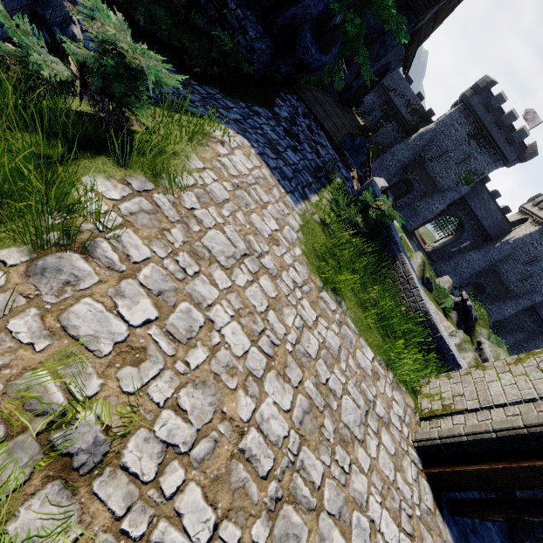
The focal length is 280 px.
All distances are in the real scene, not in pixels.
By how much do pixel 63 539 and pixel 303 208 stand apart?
18.3ft

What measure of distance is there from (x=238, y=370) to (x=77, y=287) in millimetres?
1563

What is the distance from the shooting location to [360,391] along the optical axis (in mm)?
4105

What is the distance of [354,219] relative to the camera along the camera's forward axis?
7.36 metres

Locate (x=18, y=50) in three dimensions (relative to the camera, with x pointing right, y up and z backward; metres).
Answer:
(-2.77, 2.43, -3.01)

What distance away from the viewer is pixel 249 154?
17.3ft

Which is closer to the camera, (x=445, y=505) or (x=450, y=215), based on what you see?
(x=445, y=505)

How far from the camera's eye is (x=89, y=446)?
1.70m

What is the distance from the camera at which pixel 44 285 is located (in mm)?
2002

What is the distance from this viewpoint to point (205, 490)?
2.04 meters

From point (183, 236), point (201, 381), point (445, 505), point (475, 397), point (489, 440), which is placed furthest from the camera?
point (475, 397)

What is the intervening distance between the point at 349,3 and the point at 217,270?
40.1 feet

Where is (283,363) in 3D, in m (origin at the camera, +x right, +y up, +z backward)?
(0.13, -1.06, -3.23)

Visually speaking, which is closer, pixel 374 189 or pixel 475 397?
pixel 475 397

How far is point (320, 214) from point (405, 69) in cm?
2209

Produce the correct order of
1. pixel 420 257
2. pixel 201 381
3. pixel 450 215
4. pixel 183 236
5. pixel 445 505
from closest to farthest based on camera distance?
pixel 201 381 → pixel 183 236 → pixel 445 505 → pixel 420 257 → pixel 450 215

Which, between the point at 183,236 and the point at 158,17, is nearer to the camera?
the point at 183,236

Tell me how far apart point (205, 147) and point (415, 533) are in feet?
19.5

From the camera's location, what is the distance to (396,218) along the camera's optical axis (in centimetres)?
738

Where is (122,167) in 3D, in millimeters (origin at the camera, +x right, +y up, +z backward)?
(-1666, 1169, -3095)

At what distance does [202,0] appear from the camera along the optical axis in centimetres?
921

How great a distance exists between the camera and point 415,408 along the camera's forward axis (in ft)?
16.6

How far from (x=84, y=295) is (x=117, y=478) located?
4.09 ft
